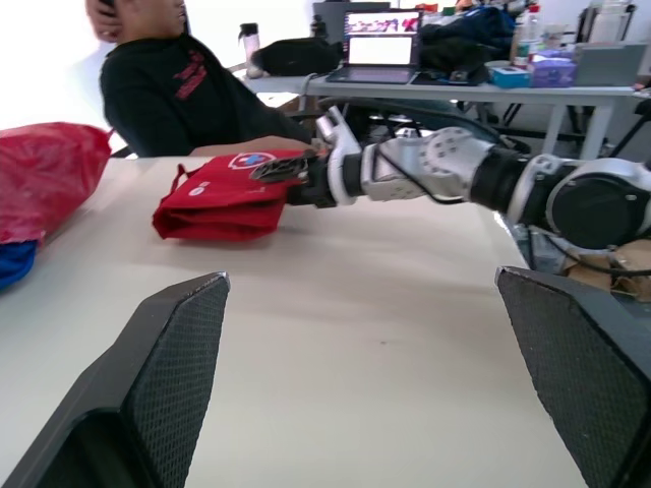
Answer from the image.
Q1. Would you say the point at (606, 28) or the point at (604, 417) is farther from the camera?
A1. the point at (606, 28)

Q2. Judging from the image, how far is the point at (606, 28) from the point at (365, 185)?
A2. 1.42 m

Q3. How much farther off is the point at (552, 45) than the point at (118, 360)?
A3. 1.43 m

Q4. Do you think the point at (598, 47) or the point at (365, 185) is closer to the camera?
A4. the point at (365, 185)

